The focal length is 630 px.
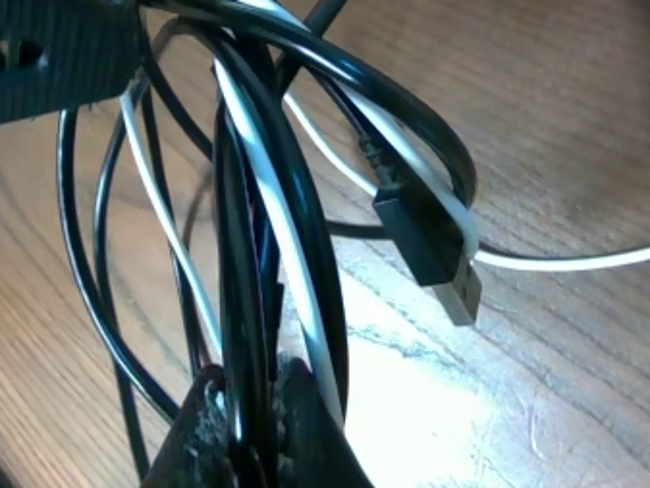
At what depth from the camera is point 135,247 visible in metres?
0.277

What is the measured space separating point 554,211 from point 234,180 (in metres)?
0.135

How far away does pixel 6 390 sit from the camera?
32.3 cm

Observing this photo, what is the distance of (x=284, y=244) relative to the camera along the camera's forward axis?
0.304ft

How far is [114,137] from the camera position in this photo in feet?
0.881

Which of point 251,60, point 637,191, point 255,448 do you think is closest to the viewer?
point 255,448

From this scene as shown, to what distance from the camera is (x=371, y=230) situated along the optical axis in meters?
0.227

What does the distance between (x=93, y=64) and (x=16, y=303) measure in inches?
10.48

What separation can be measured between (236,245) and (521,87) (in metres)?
0.143

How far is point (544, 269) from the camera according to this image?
203 mm

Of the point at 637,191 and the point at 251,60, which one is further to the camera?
the point at 637,191

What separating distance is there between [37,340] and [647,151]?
0.913 ft

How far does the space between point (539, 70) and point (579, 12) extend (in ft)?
0.065

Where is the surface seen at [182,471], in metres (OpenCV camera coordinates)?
(-0.015, 0.024, 0.066)

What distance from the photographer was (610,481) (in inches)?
7.84

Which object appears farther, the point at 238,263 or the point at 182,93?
the point at 182,93

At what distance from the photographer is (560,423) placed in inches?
8.03

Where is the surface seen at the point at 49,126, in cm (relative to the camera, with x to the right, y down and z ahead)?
(-14.1, -6.0, 30.1)

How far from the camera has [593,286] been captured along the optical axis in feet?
0.650

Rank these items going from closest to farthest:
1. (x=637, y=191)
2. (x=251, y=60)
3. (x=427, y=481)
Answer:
(x=251, y=60) → (x=637, y=191) → (x=427, y=481)

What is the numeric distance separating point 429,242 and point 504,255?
92 mm

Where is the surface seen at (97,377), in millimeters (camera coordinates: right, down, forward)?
(-109, 64, 291)

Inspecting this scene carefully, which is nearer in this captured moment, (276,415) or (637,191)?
(276,415)
